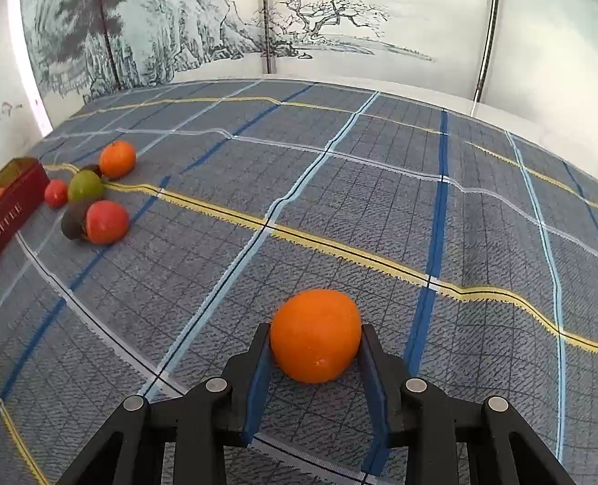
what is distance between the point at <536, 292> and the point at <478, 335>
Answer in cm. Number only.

6.7

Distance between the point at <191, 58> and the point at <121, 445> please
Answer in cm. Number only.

80.1

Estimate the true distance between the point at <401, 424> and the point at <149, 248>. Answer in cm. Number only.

17.8

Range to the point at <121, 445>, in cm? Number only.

5.0

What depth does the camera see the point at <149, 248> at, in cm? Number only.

17.3

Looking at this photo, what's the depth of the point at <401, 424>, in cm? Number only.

6.2

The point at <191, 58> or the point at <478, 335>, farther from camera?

point at <191, 58>

